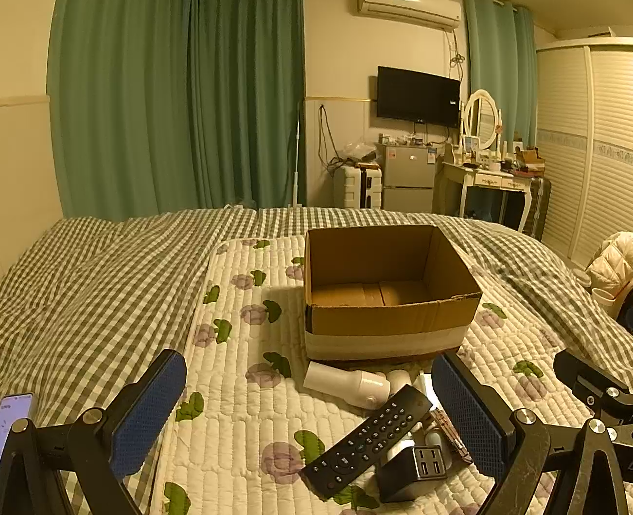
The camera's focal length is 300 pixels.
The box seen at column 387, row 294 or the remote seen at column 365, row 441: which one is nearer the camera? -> the remote
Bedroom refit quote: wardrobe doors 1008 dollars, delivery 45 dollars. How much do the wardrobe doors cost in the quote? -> The wardrobe doors cost 1008 dollars.
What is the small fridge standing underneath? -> The small fridge is underneath the wall-mounted television.
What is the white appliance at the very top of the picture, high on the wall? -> It is an air conditioner.
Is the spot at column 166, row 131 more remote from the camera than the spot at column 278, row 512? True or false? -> true
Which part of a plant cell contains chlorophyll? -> The chloroplasts
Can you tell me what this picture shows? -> It shows a bedroom seen from a bed, with an open cardboard box and a few small items on a floral quilt between dark gripper jaws, and furniture and green curtains in the background.
